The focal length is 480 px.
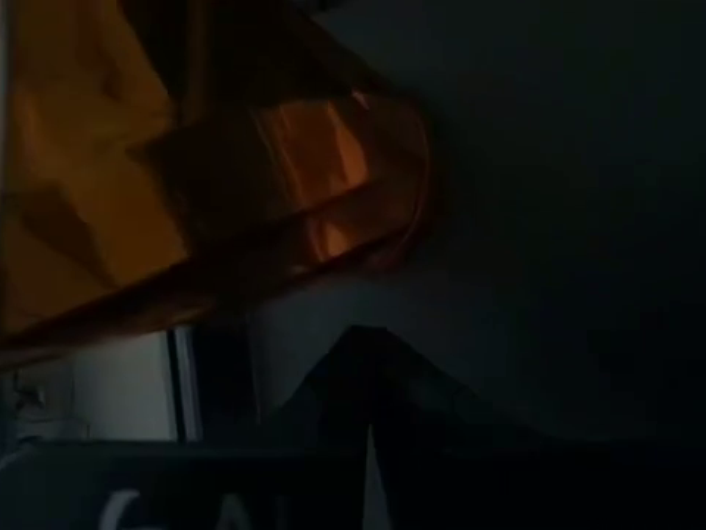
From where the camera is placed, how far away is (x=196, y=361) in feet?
0.653

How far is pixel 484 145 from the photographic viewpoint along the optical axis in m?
0.124

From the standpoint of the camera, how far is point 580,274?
11.1cm

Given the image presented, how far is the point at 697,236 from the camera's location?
3.85 inches

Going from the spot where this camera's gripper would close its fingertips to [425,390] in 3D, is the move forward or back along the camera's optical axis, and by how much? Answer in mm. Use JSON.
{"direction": "back", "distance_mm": 36}

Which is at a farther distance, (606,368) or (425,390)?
(606,368)

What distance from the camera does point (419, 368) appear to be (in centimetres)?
8.3

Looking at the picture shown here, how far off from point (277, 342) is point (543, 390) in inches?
3.65

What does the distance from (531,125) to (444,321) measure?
0.054 m

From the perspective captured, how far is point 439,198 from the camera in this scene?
13.3 centimetres

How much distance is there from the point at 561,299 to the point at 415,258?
4.0 cm

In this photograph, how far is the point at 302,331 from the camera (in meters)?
0.165

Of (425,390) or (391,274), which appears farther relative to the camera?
(391,274)

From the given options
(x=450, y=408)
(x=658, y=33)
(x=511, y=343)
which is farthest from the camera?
(x=511, y=343)

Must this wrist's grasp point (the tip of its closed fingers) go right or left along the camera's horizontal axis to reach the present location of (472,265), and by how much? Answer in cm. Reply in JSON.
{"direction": "right", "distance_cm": 2.6}

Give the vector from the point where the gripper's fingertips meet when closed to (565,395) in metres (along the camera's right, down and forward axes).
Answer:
(0.045, 0.011, 0.004)

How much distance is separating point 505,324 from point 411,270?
3.0 centimetres

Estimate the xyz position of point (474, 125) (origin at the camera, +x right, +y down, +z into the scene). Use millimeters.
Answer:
(31, -36, 126)

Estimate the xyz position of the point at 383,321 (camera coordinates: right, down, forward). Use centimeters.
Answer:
(0.9, 1.7, 14.5)

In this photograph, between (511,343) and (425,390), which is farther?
(511,343)

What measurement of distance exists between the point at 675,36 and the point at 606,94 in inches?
0.61

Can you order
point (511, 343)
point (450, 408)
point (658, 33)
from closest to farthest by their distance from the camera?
point (450, 408)
point (658, 33)
point (511, 343)

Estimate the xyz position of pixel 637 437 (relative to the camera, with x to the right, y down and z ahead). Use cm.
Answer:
(6.2, 3.7, 10.5)

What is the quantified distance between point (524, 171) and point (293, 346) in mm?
96

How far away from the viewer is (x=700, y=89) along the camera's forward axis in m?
0.097

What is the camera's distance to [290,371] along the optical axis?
0.555 ft

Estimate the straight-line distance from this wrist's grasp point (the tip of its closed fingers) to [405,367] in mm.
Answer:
28
